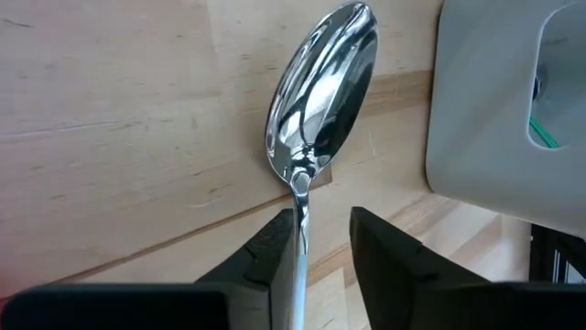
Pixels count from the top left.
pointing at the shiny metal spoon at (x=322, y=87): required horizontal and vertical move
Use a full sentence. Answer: Lining up the fingers on the shiny metal spoon at (x=322, y=87) means moving them 0.1 cm to the left and 4.6 cm up.
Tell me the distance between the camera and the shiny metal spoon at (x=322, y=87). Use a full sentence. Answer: The picture puts the shiny metal spoon at (x=322, y=87) at a depth of 10.4 cm.
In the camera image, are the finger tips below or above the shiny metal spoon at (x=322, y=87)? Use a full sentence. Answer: The finger tips appear below the shiny metal spoon at (x=322, y=87) in the camera image.
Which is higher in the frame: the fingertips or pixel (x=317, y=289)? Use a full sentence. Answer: The fingertips are higher in the frame.
